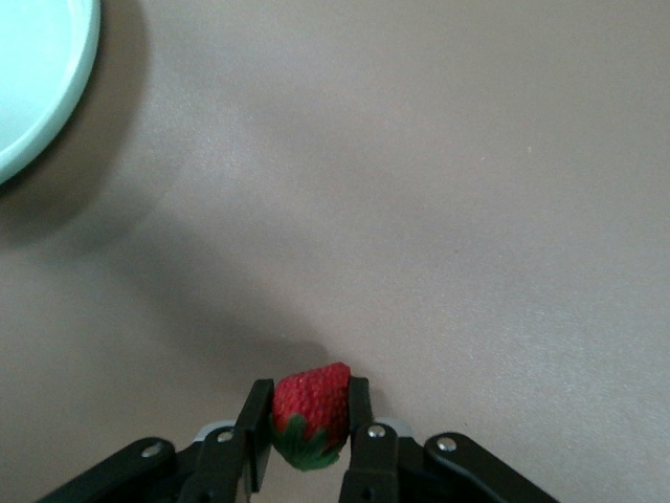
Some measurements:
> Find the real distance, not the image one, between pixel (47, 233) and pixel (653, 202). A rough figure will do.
It's about 28 centimetres.
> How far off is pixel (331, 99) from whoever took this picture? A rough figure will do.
Its depth is about 19 centimetres.
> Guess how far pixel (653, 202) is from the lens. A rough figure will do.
Looks like 18 centimetres.
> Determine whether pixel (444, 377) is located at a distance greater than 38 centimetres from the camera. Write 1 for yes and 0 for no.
0
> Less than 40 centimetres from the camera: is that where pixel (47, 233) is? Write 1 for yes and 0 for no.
1
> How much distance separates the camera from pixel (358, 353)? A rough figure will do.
Looks like 18 centimetres.
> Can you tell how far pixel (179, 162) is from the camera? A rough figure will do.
It's 20 centimetres away.
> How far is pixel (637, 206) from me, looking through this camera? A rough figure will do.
I'd say 18 centimetres.
